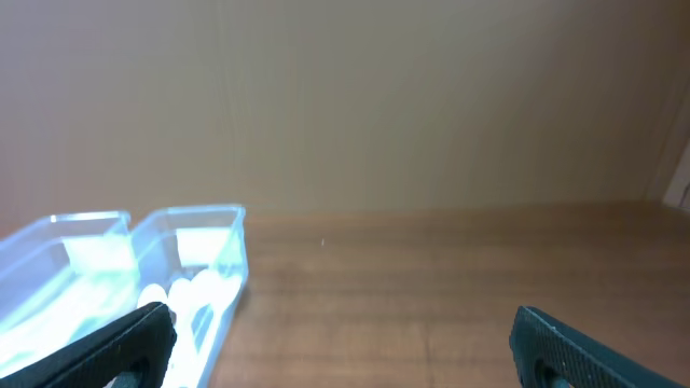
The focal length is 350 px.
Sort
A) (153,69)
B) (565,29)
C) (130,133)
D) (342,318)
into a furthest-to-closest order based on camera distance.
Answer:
(130,133) > (153,69) > (565,29) > (342,318)

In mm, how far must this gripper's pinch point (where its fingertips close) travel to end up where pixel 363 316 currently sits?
333

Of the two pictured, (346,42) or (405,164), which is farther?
(405,164)

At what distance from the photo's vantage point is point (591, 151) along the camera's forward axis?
1.987 feet

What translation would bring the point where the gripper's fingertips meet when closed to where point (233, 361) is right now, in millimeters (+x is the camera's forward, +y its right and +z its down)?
(263, -111, 139)

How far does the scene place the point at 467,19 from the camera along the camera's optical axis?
0.527 metres

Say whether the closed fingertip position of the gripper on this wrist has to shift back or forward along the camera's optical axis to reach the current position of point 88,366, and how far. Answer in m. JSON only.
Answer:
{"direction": "back", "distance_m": 0.031}

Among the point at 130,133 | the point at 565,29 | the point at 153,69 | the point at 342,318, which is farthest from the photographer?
the point at 130,133

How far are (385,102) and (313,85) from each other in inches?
4.84

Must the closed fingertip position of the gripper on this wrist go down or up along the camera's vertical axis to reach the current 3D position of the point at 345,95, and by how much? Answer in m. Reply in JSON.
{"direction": "up", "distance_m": 0.196}

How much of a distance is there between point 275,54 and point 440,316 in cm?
45.1

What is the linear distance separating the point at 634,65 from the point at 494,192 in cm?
28.7

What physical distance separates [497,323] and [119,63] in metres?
0.672

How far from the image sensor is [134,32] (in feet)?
1.793

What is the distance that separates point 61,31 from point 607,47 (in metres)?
0.858

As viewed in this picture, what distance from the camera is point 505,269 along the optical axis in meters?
0.473

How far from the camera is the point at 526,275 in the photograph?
45.9 cm

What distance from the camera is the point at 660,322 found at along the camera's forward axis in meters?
0.373

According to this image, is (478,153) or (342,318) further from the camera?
(478,153)

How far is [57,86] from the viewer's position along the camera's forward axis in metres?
0.590

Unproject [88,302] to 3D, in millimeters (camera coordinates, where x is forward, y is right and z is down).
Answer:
(452, -330, 143)

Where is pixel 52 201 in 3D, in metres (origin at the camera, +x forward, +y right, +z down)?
(0.684, -0.572, 0.016)

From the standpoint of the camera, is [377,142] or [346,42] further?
[377,142]

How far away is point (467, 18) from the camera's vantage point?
527mm

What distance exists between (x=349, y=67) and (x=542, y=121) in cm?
33.8

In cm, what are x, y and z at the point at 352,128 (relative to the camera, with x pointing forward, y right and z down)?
(60.2, 1.7, -11.0)

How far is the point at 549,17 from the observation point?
0.524m
